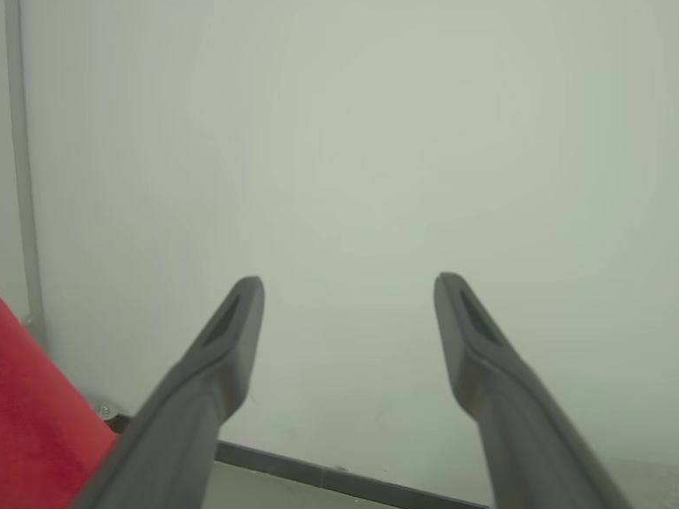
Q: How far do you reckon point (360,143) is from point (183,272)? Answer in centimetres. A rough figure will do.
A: ~42 centimetres
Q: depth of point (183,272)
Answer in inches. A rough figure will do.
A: Roughly 33 inches from the viewpoint.
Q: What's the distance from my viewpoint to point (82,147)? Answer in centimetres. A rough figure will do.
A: Approximately 85 centimetres.
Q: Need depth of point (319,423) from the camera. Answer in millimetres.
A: Roughly 836 millimetres.
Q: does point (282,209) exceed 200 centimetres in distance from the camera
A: no
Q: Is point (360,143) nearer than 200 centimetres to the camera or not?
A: yes
